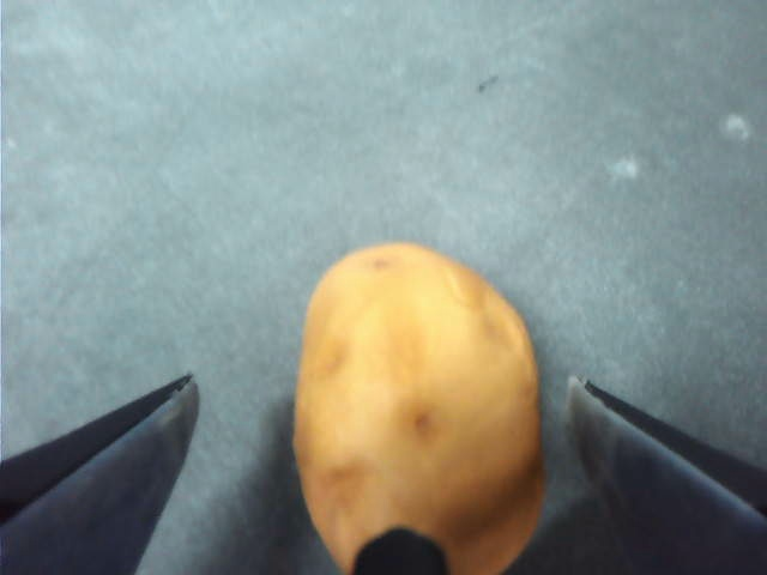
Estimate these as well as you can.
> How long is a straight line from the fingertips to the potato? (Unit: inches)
~1.1 inches
